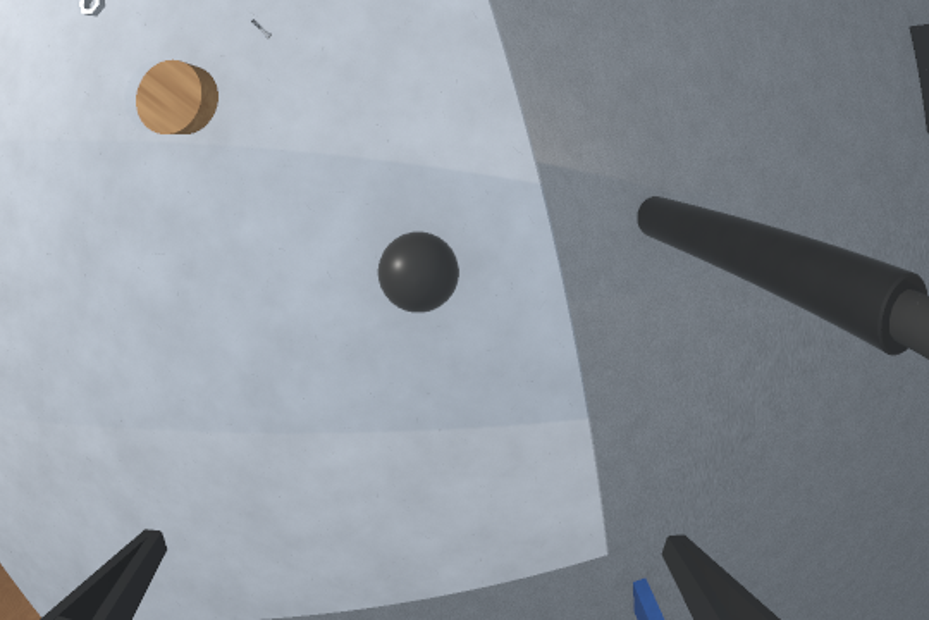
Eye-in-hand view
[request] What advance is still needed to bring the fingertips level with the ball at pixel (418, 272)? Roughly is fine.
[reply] 26 centimeters
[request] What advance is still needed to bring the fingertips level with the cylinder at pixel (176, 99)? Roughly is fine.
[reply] 29 centimeters
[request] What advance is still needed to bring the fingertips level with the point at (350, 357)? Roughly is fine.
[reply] 32 centimeters
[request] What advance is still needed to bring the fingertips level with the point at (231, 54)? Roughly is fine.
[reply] 32 centimeters
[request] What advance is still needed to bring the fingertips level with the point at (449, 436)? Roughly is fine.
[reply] 32 centimeters
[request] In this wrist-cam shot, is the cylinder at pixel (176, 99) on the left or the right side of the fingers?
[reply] Left
